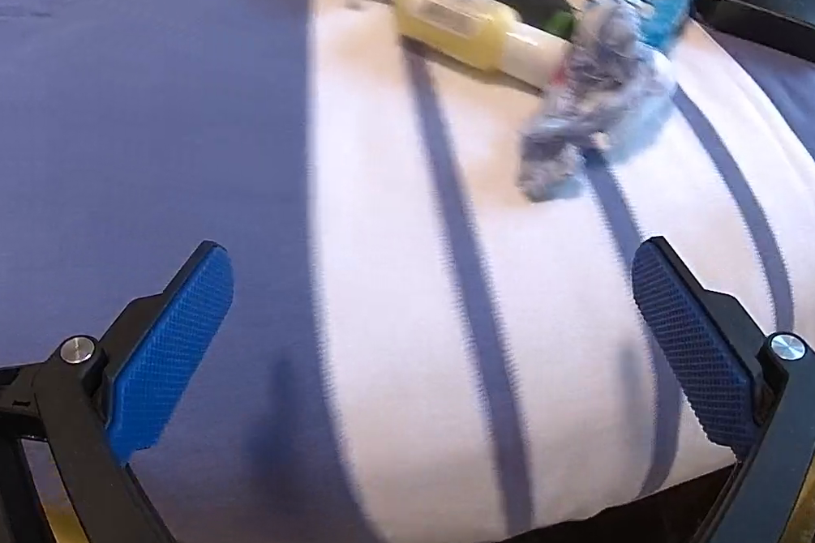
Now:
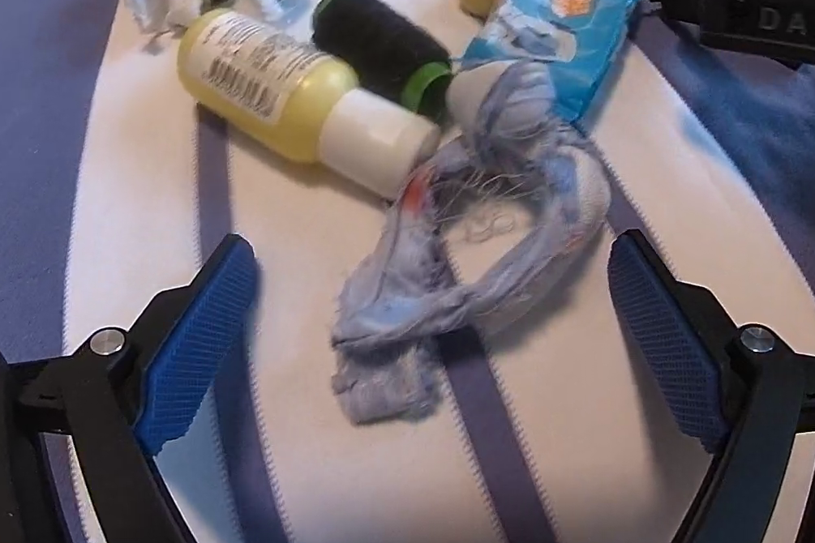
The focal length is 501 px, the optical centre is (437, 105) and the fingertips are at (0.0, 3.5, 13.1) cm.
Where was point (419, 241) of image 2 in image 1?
[566, 98]
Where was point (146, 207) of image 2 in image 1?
[374, 96]
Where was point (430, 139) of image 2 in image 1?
[567, 50]
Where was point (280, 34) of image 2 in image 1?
out of view
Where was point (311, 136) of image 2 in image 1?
[497, 47]
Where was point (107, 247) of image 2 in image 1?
[347, 118]
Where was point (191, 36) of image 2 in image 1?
out of view
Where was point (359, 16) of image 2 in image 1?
out of view
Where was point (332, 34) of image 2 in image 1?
out of view
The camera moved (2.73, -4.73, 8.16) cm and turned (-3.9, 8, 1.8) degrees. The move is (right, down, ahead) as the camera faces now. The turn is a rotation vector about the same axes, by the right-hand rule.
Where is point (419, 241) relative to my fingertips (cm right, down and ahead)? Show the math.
Match in image 1: (566, 98)
Lens distortion: small
Corrected for the turn = (566, 98) rotated by (3.9, -8, -1.8) degrees = (493, 61)
Shift in y = 61 - 241 = -180 px
Pixels from centre = 61 - 105 = -44 px
Depth = (focal length * move down - pixels from centre * move ahead) / shift = (501 * (-4.73) - (-44) * 8.16) / (-180) = (-2369.73 - (-359.04)) / (-180) = -2010.69 / (-180) = 11.2 cm
Right of the camera = (x - centre x) * depth / focal length = (419 - 437) * 11.2 / 501 = -0.4 cm
Down from the camera = (y - centre y) * depth / focal length = (241 - 105) * 11.2 / 501 = 3.0 cm
From the fingertips = (right, down, depth) - fingertips = (-0.4, 3.0, 11.2) - (0.0, 3.5, 13.1) = (-0.4, -0.5, -1.9) cm
Between the fingers? yes
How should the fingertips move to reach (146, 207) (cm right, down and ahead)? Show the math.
Match in image 1: (374, 96)
Lens distortion: too large to triangulate
Depth: about 12.5 cm
Right of the camera: about -8.4 cm
Down from the camera: about 2.9 cm
From the fingertips = (right, down, depth) - fingertips = (-8.4, 2.9, 12.5) - (0.0, 3.5, 13.1) = (-8.4, -0.6, -0.6) cm
Between the fingers? no
